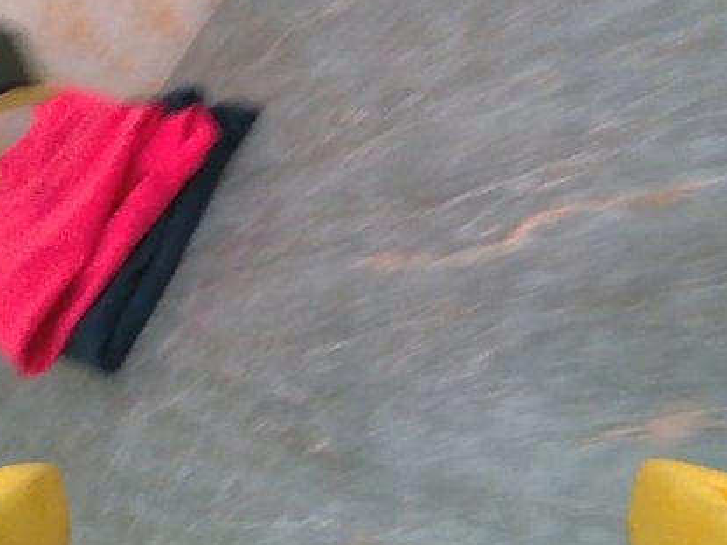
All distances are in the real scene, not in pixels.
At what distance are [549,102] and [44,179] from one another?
1.213ft

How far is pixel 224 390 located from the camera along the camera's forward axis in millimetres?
388

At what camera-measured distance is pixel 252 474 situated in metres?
0.347

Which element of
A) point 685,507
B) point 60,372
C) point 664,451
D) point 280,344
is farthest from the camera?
point 60,372

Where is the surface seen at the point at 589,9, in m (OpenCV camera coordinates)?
(0.126, -0.146, 0.374)

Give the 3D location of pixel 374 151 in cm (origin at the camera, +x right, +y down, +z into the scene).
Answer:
(0.7, -7.5, 41.8)

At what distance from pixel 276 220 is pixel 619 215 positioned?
0.716ft

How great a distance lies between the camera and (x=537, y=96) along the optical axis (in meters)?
0.363

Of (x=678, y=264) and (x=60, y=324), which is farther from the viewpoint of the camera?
(x=60, y=324)

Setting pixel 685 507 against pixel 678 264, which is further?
pixel 678 264

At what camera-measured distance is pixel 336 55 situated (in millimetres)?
499

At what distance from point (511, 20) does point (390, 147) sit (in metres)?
0.106

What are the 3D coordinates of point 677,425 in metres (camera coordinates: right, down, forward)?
(0.111, 0.054, 0.247)

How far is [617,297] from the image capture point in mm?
283

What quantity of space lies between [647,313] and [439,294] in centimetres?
9.8

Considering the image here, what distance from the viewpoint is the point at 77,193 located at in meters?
0.471

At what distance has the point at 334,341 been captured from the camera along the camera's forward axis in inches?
14.13

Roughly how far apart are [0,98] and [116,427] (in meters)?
0.208

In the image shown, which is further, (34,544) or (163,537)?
(163,537)

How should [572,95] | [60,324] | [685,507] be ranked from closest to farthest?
[685,507], [572,95], [60,324]

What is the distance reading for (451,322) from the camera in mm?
324

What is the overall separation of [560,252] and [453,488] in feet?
0.370

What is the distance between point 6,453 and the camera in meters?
0.486
